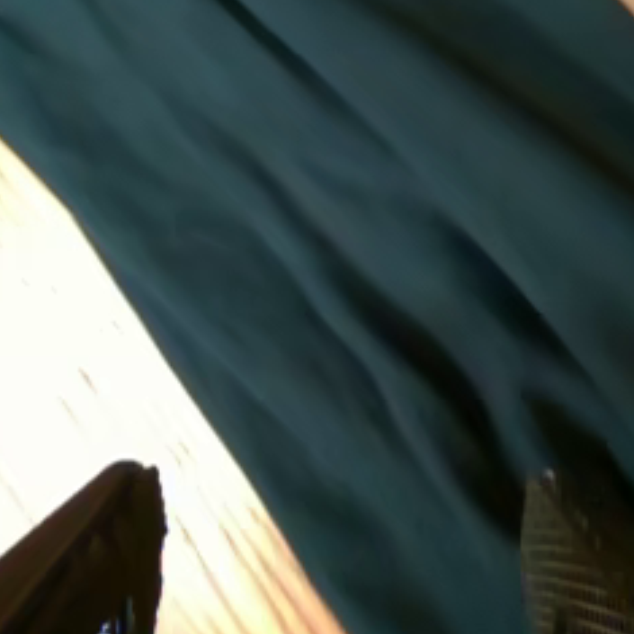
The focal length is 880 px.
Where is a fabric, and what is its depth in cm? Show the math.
Position in the image: (470, 271)
Opposite edges: (177, 367), (618, 8)
Size in the image = √((618 − 177)² + (367 − 8)²) = 569 px
Physical size ≈ 12.6 cm
Distance from the camera = focal length × physical size / size in the image = 880 × 12.6 / 569 = 19.5 cm
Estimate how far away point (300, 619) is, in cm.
20.6
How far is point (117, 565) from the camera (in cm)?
8.1
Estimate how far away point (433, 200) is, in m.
0.185
